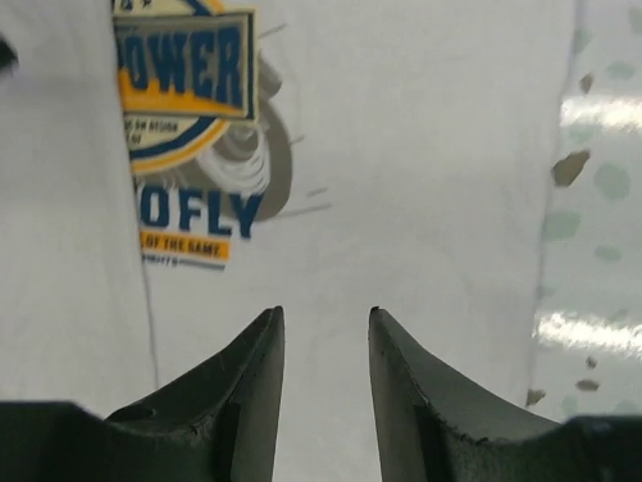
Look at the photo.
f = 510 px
What's the range from the camera to the spot at pixel column 417, row 437? Use millimetres.
=> 68 mm
what's the real distance the spot at pixel column 301, row 118 to the spot at pixel column 459, row 209
Use millimetres.
=> 96 mm
What's the distance from my viewpoint to the spot at pixel column 235, row 304? Use millimetres.
=> 301 mm
the spot at pixel column 245, row 348 vs the spot at pixel column 301, row 118, which is further away
=> the spot at pixel column 301, row 118
Please estimate how far the spot at pixel column 417, row 437 lies from the spot at pixel column 262, row 387. Use millimetres.
=> 41 mm
Report the depth value at the spot at pixel column 262, row 387. Use millimetres.
=> 100 mm
